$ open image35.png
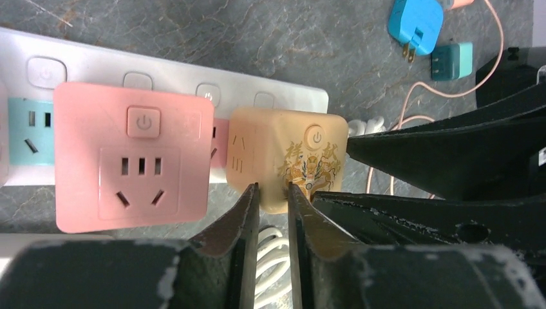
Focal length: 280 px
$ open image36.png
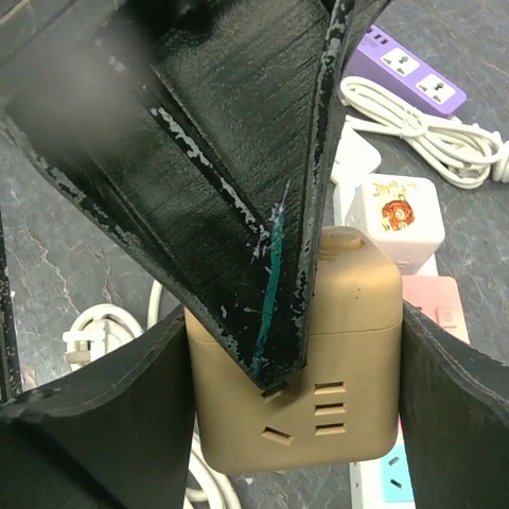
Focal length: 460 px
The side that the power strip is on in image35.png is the left.
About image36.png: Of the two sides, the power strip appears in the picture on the right.
